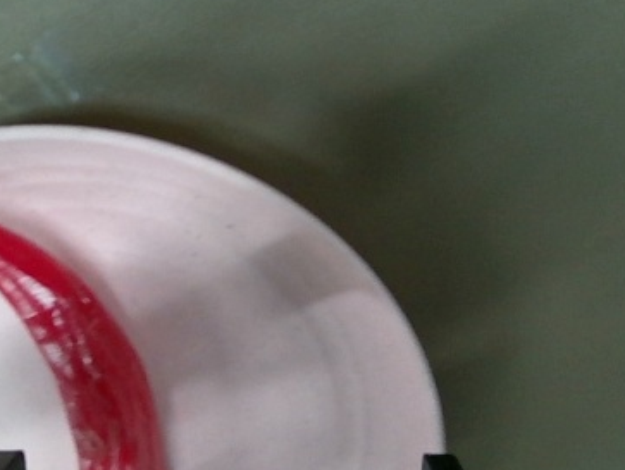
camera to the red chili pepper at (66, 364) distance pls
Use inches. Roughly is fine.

The camera is 7 in from the red chili pepper at (66, 364).

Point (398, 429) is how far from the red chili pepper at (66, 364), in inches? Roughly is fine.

Close to 4 in.

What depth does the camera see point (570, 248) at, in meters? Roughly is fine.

It's 0.19 m away.

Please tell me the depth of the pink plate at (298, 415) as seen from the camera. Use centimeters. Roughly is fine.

20 cm from the camera.

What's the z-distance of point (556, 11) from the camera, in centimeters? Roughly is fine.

Roughly 17 cm.

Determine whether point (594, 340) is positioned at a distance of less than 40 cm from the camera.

Yes

